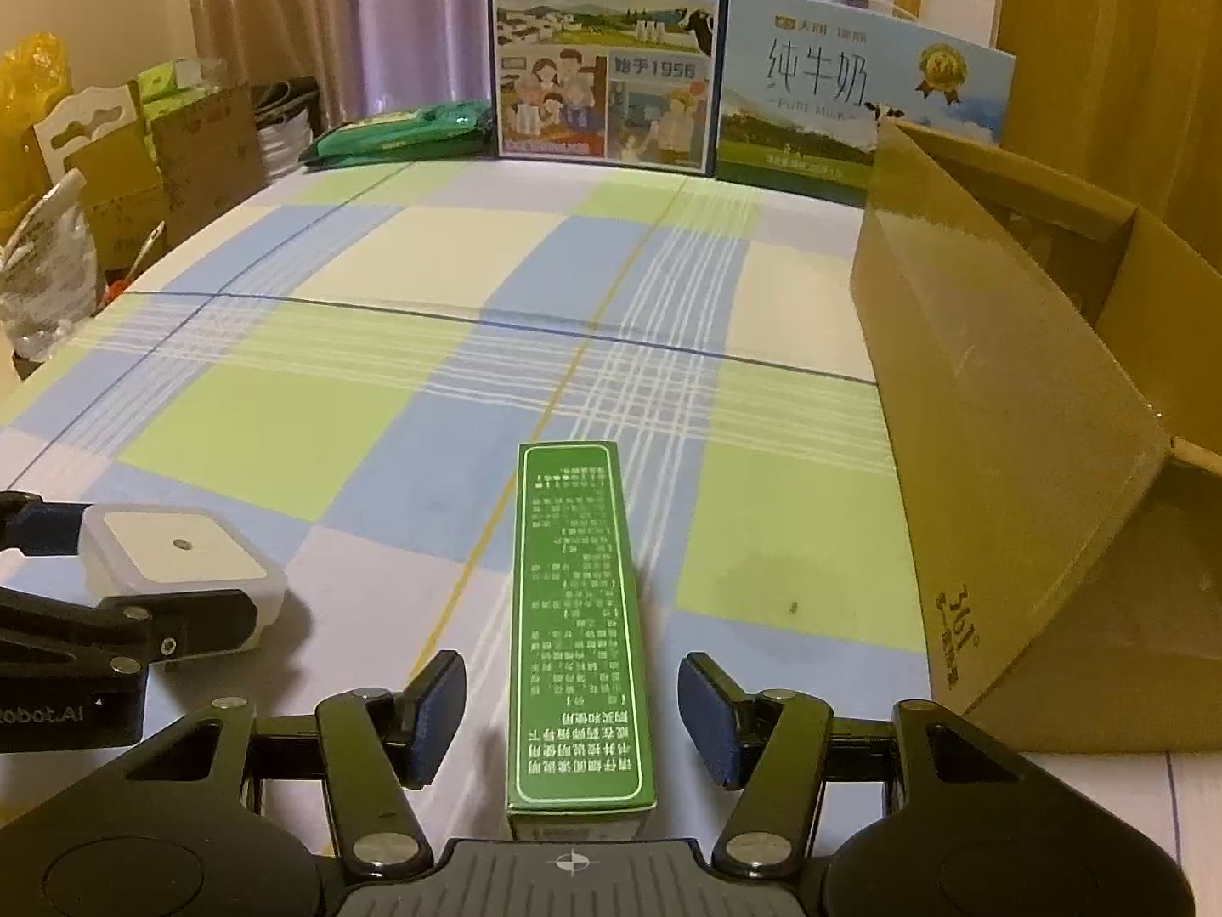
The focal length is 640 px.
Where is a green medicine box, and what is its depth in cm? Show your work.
Location: (578, 631)
Opposite edges: (511, 633), (641, 624)
Size in the image = √((641 - 511)² + (633 - 624)²) = 130 px
Physical size ≈ 2.8 cm
Distance from the camera = focal length · physical size / size in the image = 640 · 2.8 / 130 = 13.8 cm
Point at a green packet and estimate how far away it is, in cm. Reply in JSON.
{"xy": [404, 134], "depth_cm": 56.5}
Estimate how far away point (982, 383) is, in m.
0.18
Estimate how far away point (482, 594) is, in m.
0.22
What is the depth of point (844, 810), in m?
0.16
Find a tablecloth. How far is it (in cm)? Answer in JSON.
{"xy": [319, 436], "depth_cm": 28.7}
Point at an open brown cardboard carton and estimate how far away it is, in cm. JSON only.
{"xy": [1041, 453], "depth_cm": 13.6}
